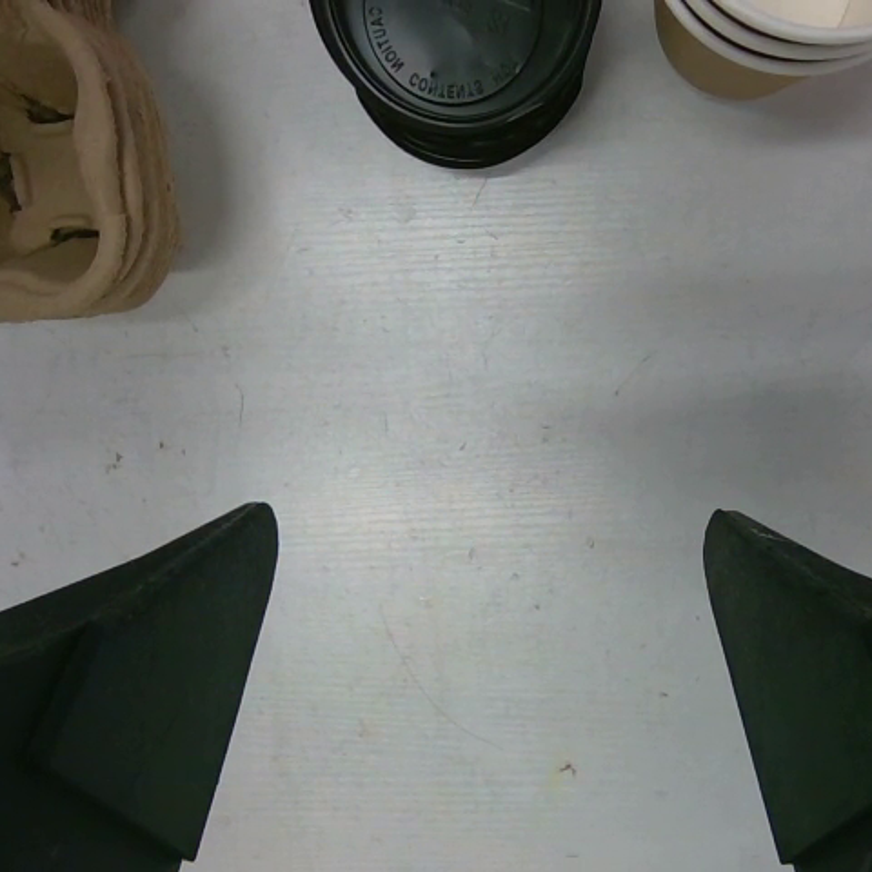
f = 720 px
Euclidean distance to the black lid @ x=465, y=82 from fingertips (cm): 16.2
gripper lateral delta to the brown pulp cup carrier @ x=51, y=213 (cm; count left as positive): +17.7
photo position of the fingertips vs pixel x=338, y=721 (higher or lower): higher
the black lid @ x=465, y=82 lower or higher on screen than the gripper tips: higher
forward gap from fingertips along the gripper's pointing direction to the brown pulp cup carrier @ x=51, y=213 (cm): 16.8
